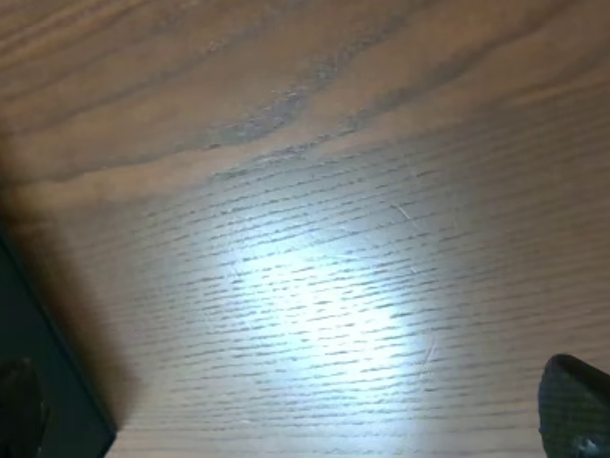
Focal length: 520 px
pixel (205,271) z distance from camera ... 25 centimeters
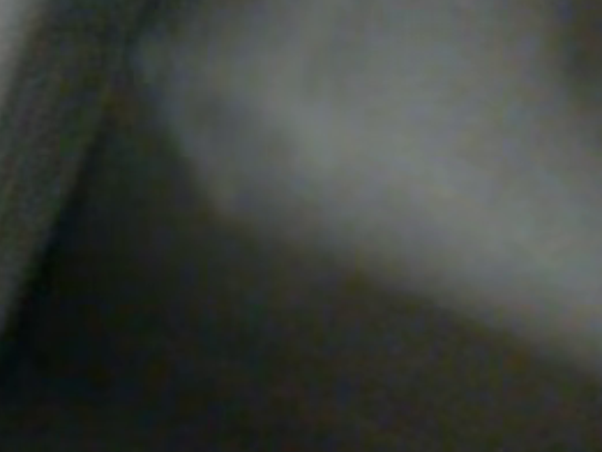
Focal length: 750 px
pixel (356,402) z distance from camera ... 18 centimeters
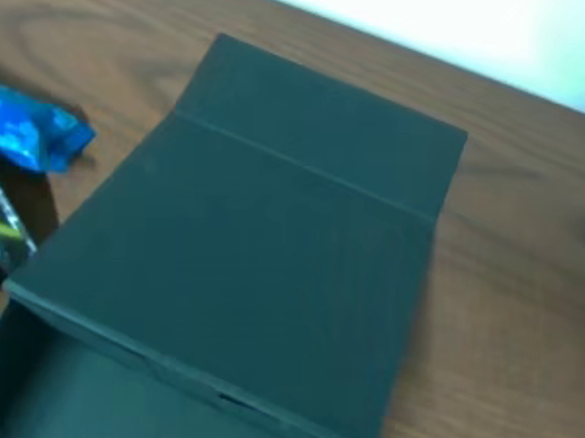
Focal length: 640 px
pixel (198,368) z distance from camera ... 32 centimeters
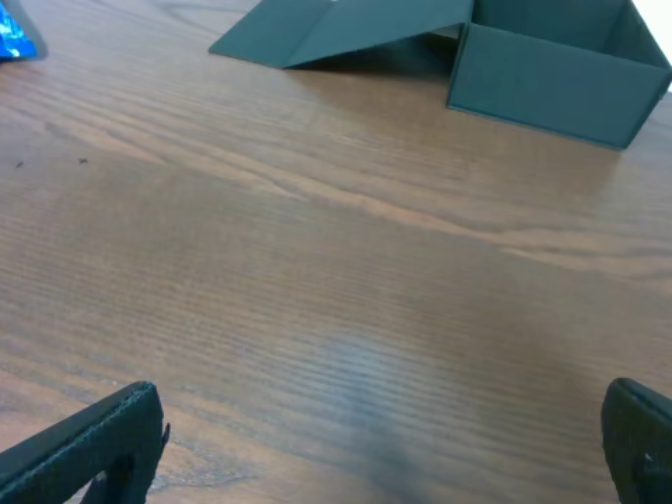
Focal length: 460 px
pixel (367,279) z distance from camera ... 28 centimeters
